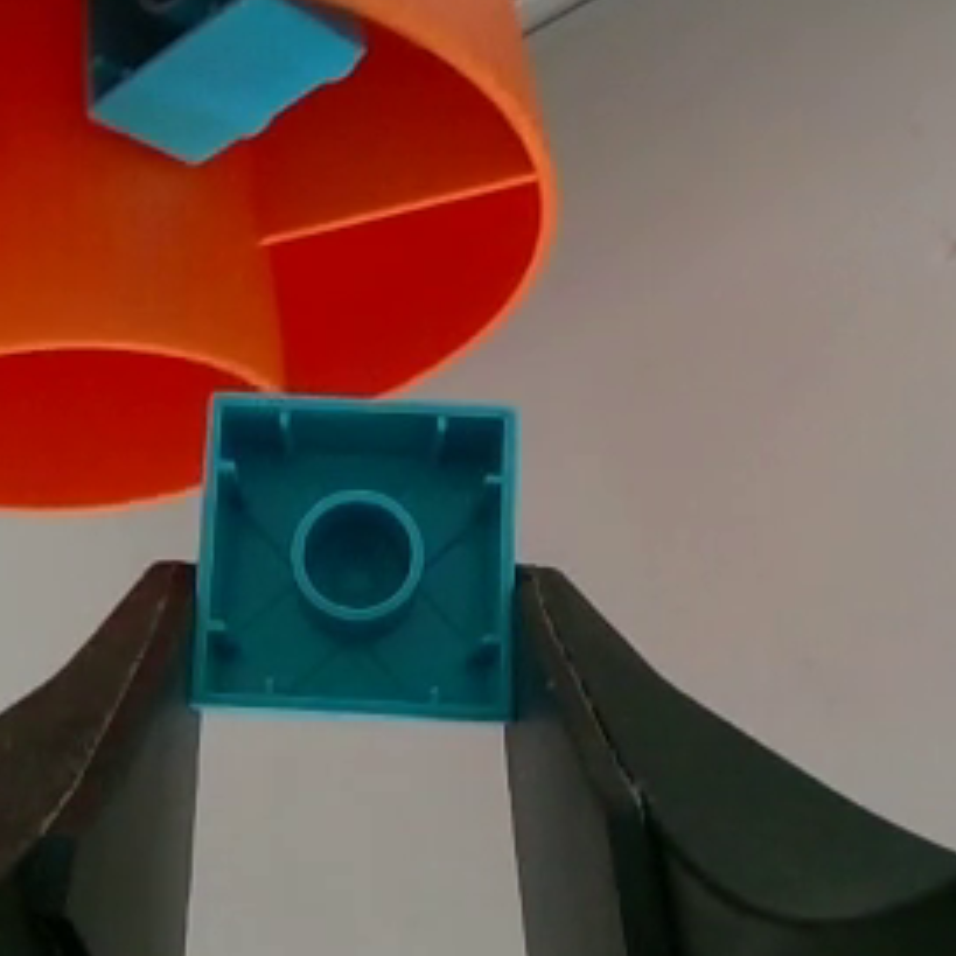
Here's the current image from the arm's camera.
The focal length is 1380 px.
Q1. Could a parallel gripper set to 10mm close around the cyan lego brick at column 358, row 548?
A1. nope

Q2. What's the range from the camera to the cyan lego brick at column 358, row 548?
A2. The camera is 145mm from the cyan lego brick at column 358, row 548.

